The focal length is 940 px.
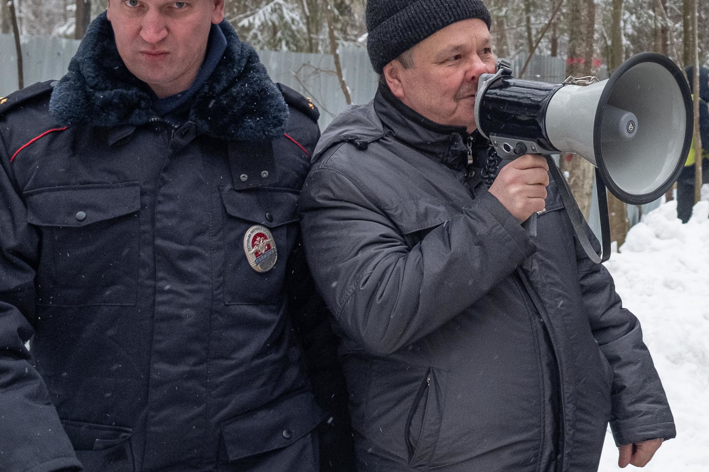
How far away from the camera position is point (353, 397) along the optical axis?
218 centimetres

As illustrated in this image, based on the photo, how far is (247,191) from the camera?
6.72 ft

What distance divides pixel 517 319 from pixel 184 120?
2.80 ft

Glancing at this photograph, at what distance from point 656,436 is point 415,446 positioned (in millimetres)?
644

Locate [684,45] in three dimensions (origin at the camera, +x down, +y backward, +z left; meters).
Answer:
(-2.61, -12.98, -4.50)

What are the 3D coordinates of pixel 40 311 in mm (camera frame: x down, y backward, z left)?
(159, -1956, 659)

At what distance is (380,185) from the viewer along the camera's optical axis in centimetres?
209

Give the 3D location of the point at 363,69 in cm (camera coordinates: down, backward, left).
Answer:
(-150, -844, -8)

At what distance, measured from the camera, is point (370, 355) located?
2.11m

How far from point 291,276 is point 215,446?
1.45 ft

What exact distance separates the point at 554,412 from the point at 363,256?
0.57m

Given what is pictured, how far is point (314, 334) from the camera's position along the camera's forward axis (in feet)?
7.34

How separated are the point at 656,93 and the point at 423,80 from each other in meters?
0.53

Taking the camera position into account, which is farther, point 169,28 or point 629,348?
point 629,348

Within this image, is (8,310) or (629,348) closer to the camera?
(8,310)

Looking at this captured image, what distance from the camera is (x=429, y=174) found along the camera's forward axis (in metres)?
2.16

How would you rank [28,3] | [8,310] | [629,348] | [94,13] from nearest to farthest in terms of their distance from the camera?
[8,310], [629,348], [94,13], [28,3]

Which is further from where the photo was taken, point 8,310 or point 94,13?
point 94,13

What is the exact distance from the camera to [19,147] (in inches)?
76.2

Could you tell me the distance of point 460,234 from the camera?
1.94m

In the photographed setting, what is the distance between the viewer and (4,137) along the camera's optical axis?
194 centimetres

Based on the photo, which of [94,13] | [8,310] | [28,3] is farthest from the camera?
[28,3]

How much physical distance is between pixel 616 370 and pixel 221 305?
3.33 ft
